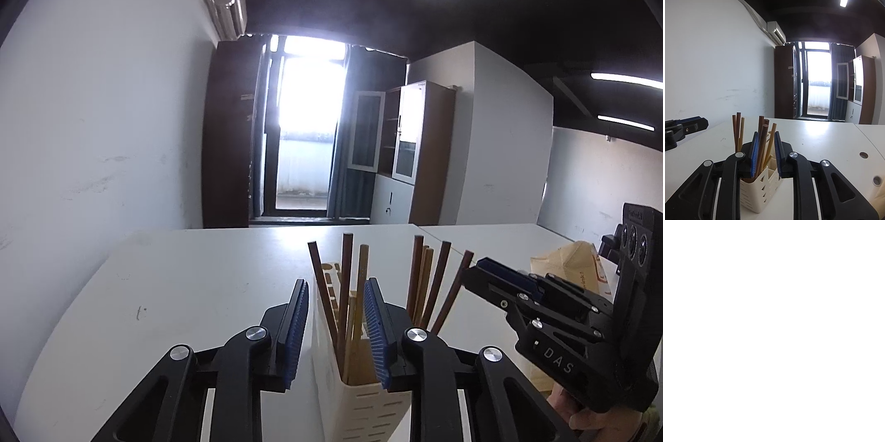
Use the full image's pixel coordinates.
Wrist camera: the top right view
nearest to cam (the surface at x=712, y=113|the white wall at x=701, y=67):
the white wall at x=701, y=67
more distant: the holder at x=756, y=191 or the surface at x=825, y=55:
the surface at x=825, y=55
the dark brown chopstick at x=763, y=135 distance from viewpoint:
119 mm
the holder at x=756, y=191 distance from the dark brown chopstick at x=763, y=135:
113 mm
